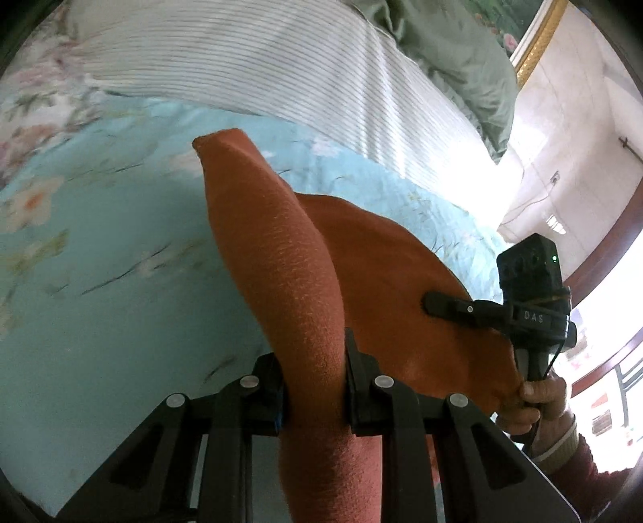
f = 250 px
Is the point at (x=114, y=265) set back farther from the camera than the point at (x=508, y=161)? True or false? False.
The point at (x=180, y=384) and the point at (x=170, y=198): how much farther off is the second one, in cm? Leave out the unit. 8.4
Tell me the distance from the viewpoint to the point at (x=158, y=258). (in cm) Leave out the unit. 19.4
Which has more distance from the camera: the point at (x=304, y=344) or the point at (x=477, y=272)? point at (x=477, y=272)
